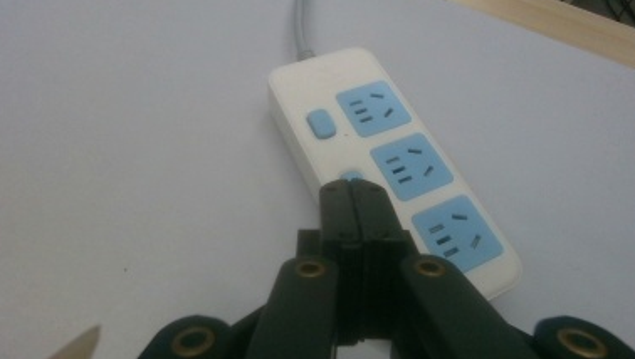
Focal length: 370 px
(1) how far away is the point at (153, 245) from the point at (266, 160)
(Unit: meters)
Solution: Approximately 0.079 m.
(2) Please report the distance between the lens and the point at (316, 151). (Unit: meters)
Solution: It's roughly 0.193 m from the lens.
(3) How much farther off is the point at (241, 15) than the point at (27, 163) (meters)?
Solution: Just about 0.073 m.
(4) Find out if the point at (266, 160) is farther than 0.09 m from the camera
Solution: yes
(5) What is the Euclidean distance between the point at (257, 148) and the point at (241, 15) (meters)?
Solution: Just about 0.124 m.
